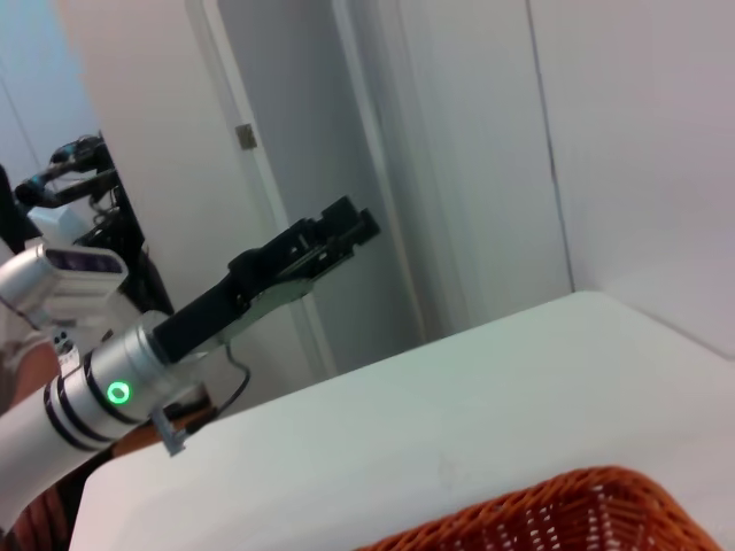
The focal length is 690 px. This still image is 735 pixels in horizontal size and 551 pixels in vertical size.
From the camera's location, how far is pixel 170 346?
0.444m

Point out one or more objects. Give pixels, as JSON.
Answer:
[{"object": "table", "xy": [461, 425]}, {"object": "door", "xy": [288, 149]}]
